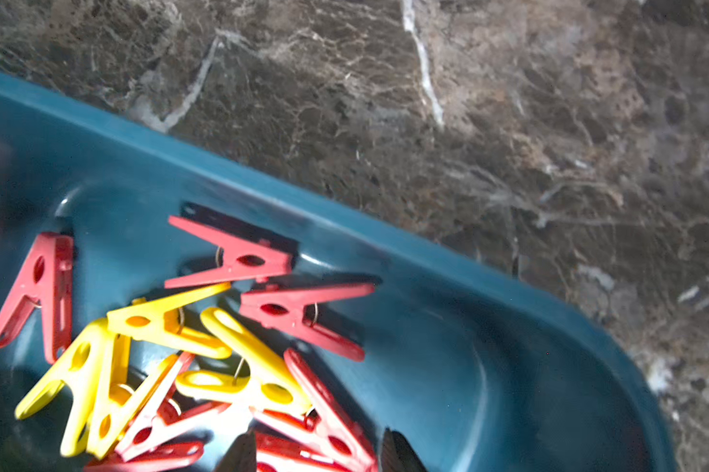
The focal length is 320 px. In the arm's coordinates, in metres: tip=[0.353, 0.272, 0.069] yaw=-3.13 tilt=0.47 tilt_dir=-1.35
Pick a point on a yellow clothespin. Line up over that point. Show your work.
Yellow clothespin: at (272, 391)
Spot straight below the gripper: (325, 391)
Error right in the image ≈ -0.023 m
Error up in the image ≈ -0.001 m
Image right, in the arm's axes = (cos(yaw), sin(yaw)) = (cos(-3.13), sin(-3.13)) = (-1.000, -0.012)
Image up, in the arm's axes = (-sin(yaw), cos(yaw)) = (0.012, -1.000)
Move = error right × image right + error up × image up = -0.023 × (-1.000, -0.012) + (-0.001) × (0.012, -1.000) = (0.023, 0.001) m
Goal = tip + move = (0.353, 0.272) + (0.023, 0.001) = (0.376, 0.273) m
Distance to move = √(0.023² + 0.001²) = 0.023 m
Lined up to begin with (within 0.02 m)? 0.023 ≥ 0.02, so no
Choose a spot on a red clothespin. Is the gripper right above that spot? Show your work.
Red clothespin: at (41, 289)
Spot straight below the gripper: (325, 391)
Error right in the image ≈ -0.129 m
Error up in the image ≈ 0.038 m
Image right, in the arm's axes = (cos(yaw), sin(yaw)) = (cos(-3.13), sin(-3.13)) = (-1.000, -0.012)
Image up, in the arm's axes = (-sin(yaw), cos(yaw)) = (0.012, -1.000)
Move = error right × image right + error up × image up = -0.129 × (-1.000, -0.012) + 0.038 × (0.012, -1.000) = (0.129, -0.036) m
Goal = tip + move = (0.353, 0.272) + (0.129, -0.036) = (0.482, 0.236) m
Distance to move = √(0.129² + (-0.036)²) = 0.134 m
Lined up (within 0.02 m)? 0.134 ≥ 0.02, so no
